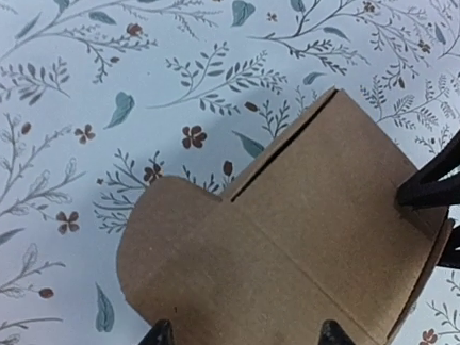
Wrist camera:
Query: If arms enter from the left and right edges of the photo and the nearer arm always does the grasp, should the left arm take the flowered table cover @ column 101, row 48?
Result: yes
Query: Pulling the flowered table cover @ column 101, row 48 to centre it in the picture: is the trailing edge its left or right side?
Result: left
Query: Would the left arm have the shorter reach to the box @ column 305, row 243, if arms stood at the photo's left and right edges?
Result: no
